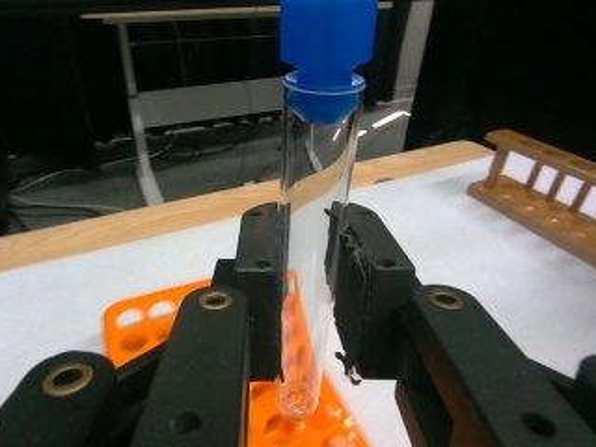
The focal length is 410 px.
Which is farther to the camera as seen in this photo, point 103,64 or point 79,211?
point 103,64

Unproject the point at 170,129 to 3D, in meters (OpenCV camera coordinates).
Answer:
(-0.704, -0.518, 2.180)

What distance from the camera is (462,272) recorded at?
0.417 meters

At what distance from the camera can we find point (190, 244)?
42.6 centimetres

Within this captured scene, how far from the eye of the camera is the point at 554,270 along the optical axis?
1.406ft

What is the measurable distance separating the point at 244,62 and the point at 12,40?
3.429ft

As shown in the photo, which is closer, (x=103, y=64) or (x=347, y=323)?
(x=347, y=323)

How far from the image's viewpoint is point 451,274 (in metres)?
0.414

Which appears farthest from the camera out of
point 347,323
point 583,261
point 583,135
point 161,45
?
point 161,45

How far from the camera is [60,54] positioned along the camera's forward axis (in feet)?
4.427

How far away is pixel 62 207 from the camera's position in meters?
1.591

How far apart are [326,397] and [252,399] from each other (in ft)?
0.144

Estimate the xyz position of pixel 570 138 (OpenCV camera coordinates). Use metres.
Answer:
(0.697, -0.218, 1.085)

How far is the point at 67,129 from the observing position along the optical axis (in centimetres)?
153.3

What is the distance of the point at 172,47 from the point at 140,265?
5.564ft

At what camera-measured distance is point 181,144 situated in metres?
2.131

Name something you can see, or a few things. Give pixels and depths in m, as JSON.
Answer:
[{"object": "blue-capped tube", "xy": [319, 187], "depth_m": 0.075}]

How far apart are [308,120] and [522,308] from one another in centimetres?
38.5
